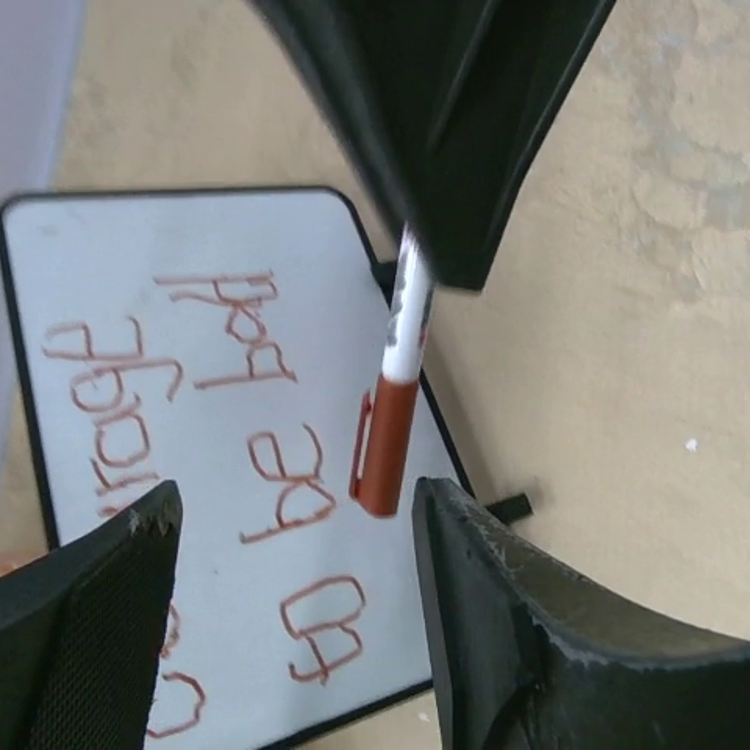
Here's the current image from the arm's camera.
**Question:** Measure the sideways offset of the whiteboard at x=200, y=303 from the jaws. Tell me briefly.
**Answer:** Maybe 7.0 cm to the left.

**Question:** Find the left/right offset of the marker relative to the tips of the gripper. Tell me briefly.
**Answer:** Something like 1.9 cm to the right.

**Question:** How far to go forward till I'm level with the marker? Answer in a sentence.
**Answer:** The marker is 3.1 cm ahead.

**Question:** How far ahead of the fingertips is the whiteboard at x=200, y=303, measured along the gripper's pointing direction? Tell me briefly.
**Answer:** 19.1 cm more.

